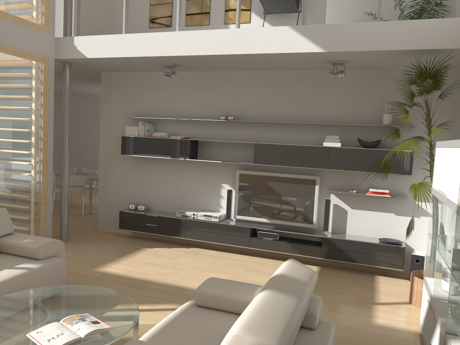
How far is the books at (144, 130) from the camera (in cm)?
635.2
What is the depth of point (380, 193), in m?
5.204
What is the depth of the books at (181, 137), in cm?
612.6
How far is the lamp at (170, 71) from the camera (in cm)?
564.6
